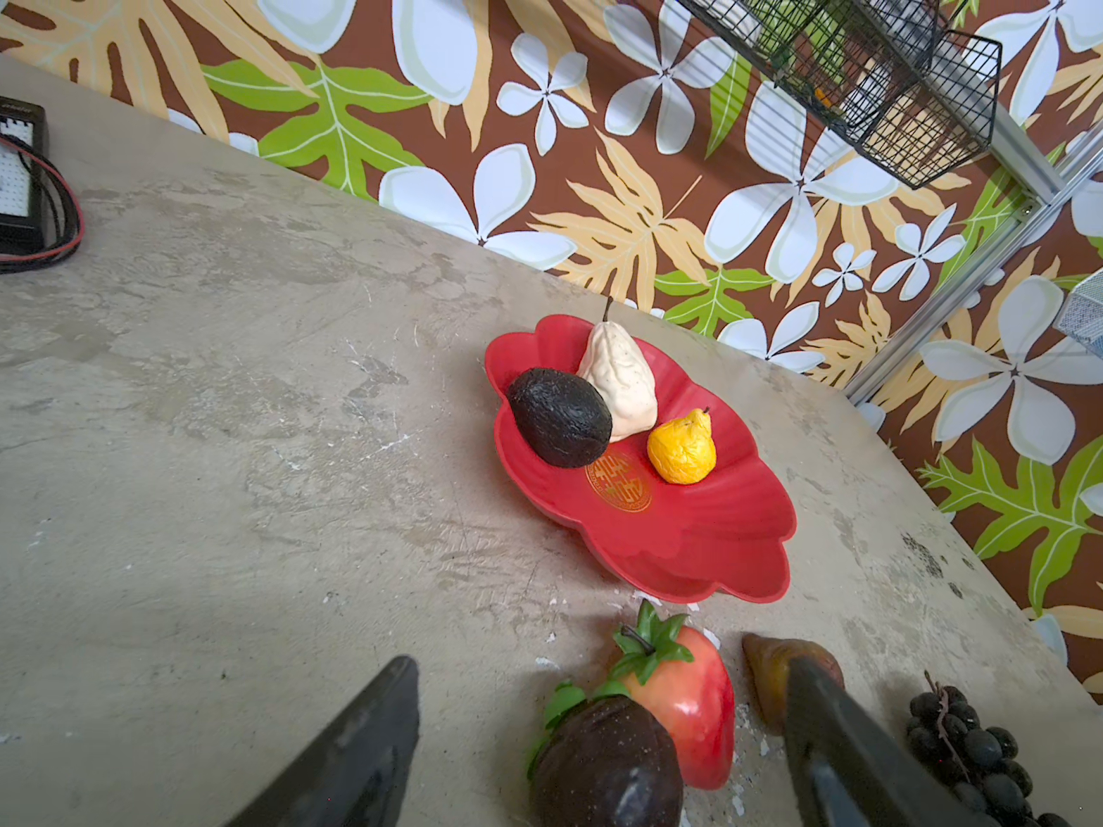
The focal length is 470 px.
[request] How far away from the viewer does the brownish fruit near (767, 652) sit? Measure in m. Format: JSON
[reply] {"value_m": 0.289}
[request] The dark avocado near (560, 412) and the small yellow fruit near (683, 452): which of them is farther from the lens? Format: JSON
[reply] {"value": "small yellow fruit"}
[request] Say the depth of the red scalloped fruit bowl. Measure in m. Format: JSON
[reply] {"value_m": 0.360}
